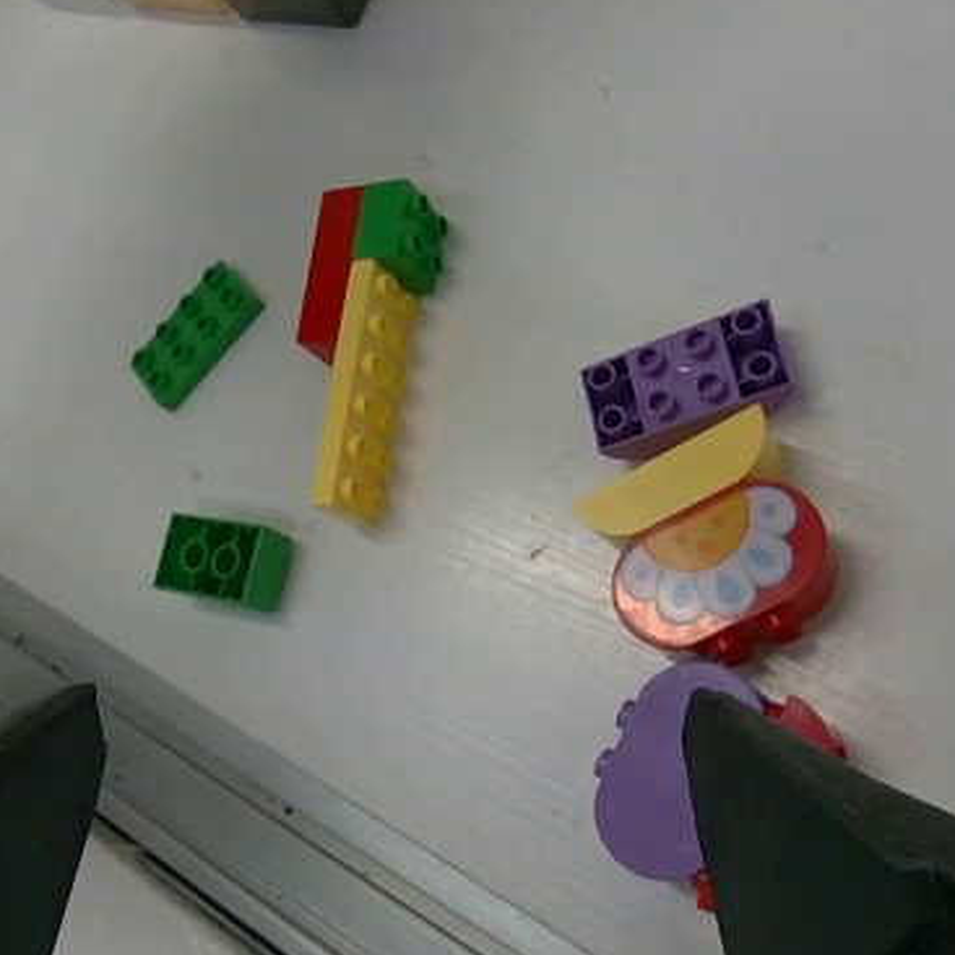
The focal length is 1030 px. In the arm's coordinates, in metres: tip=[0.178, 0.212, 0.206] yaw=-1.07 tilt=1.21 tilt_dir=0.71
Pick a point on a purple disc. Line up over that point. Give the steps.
Purple disc: pixel (662, 779)
Where the gripper would land: (716, 800)
Error right in the picture ≈ -0.007 m
Error up in the picture ≈ 0.004 m
Picture right, in the arm's axes = (cos(yaw), sin(yaw)) = (cos(-1.07), sin(-1.07)) = (0.480, -0.877)
Picture up, in the arm's axes = (-sin(yaw), cos(yaw)) = (0.877, 0.480)
Move = error right × picture right + error up × picture up = -0.007 × (0.480, -0.877) + 0.004 × (0.877, 0.480) = (0.000, 0.008) m
Target = tip + move = (0.178, 0.212) + (0.000, 0.008) = (0.178, 0.220) m
Length of the move = √(0.000² + 0.008²) = 0.008 m
Lined up before the move (within 0.02 m)? 0.008 < 0.02, so yes
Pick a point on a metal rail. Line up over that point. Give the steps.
Metal rail: pixel (352, 878)
Where the gripper would land: (716, 800)
Error right in the picture ≈ -0.134 m
Error up in the picture ≈ -0.024 m
Picture right, in the arm's axes = (cos(yaw), sin(yaw)) = (cos(-1.07), sin(-1.07)) = (0.480, -0.877)
Picture up, in the arm's axes = (-sin(yaw), cos(yaw)) = (0.877, 0.480)
Move = error right × picture right + error up × picture up = -0.134 × (0.480, -0.877) + (-0.024) × (0.877, 0.480) = (-0.085, 0.106) m
Target = tip + move = (0.178, 0.212) + (-0.085, 0.106) = (0.093, 0.318) m
Length of the move = √((-0.085)² + 0.106²) = 0.136 m
Lined up before the move (within 0.02 m)? 0.136 ≥ 0.02, so no
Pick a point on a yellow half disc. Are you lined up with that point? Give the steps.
Yellow half disc: pixel (677, 477)
Where the gripper would land: (716, 800)
Error right in the picture ≈ 0.003 m
Error up in the picture ≈ 0.092 m
Picture right, in the arm's axes = (cos(yaw), sin(yaw)) = (cos(-1.07), sin(-1.07)) = (0.480, -0.877)
Picture up, in the arm's axes = (-sin(yaw), cos(yaw)) = (0.877, 0.480)
Move = error right × picture right + error up × picture up = 0.003 × (0.480, -0.877) + 0.092 × (0.877, 0.480) = (0.082, 0.042) m
Target = tip + move = (0.178, 0.212) + (0.082, 0.042) = (0.260, 0.254) m
Length of the move = √(0.082² + 0.042²) = 0.092 m
Lined up (within 0.02 m)? 0.092 ≥ 0.02, so no
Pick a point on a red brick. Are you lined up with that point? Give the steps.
Red brick: pixel (331, 274)
Where the gripper would land: (716, 800)
Error right in the picture ≈ -0.122 m
Error up in the picture ≈ 0.197 m
Picture right, in the arm's axes = (cos(yaw), sin(yaw)) = (cos(-1.07), sin(-1.07)) = (0.480, -0.877)
Picture up, in the arm's axes = (-sin(yaw), cos(yaw)) = (0.877, 0.480)
Move = error right × picture right + error up × picture up = -0.122 × (0.480, -0.877) + 0.197 × (0.877, 0.480) = (0.114, 0.202) m
Target = tip + move = (0.178, 0.212) + (0.114, 0.202) = (0.292, 0.414) m
Length of the move = √(0.114² + 0.202²) = 0.232 m
Lined up (within 0.02 m)? 0.232 ≥ 0.02, so no
